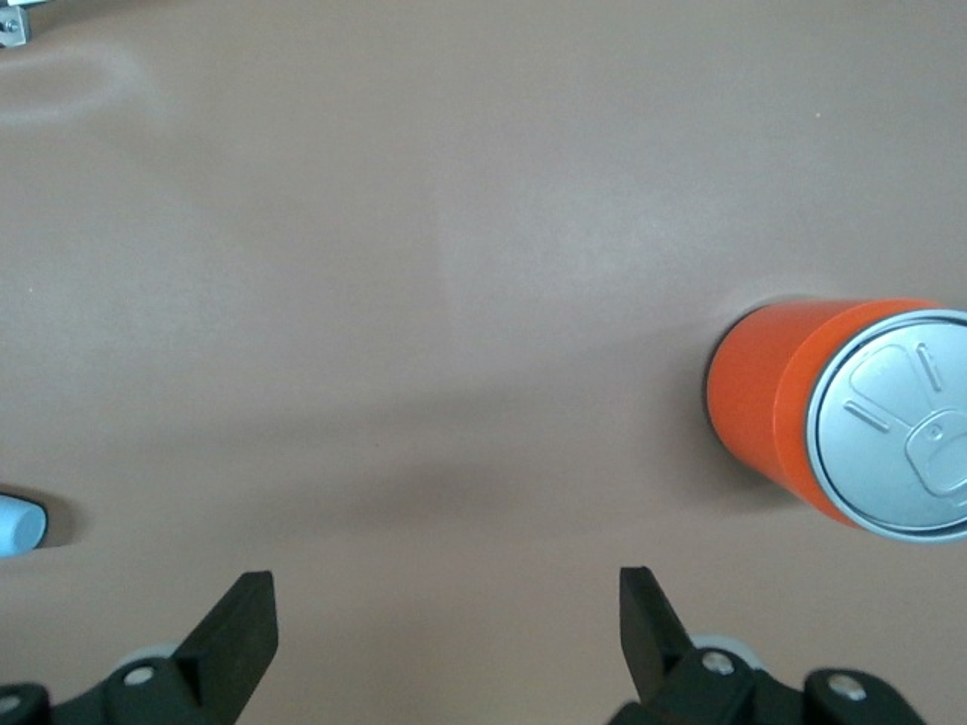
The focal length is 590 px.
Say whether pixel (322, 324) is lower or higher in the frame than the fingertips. Higher
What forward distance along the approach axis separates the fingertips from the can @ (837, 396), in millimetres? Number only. 242
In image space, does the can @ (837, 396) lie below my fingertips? No
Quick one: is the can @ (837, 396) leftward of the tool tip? No
